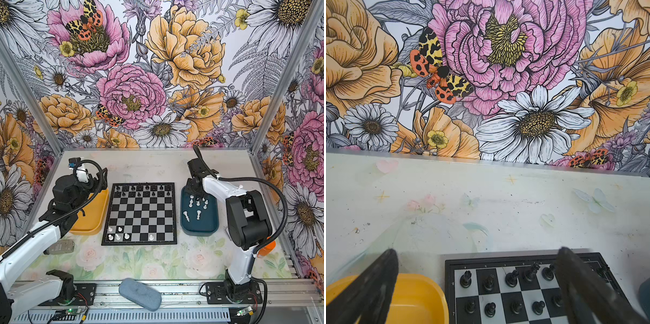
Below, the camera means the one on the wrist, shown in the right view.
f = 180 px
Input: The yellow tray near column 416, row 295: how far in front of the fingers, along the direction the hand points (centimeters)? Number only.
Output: 8.7
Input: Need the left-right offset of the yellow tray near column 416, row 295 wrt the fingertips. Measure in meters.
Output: 0.085 to the left
